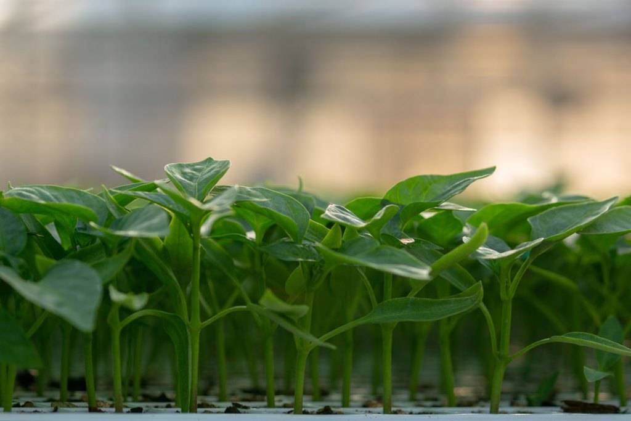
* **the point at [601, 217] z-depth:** 49.3 centimetres
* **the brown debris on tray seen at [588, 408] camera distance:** 55.8 centimetres
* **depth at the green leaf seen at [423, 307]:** 46.8 centimetres
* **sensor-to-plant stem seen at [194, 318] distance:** 46.5 centimetres
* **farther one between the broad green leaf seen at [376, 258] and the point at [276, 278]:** the point at [276, 278]
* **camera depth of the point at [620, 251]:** 57.4 centimetres
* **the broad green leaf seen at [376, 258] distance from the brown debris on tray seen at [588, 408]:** 19.5 centimetres
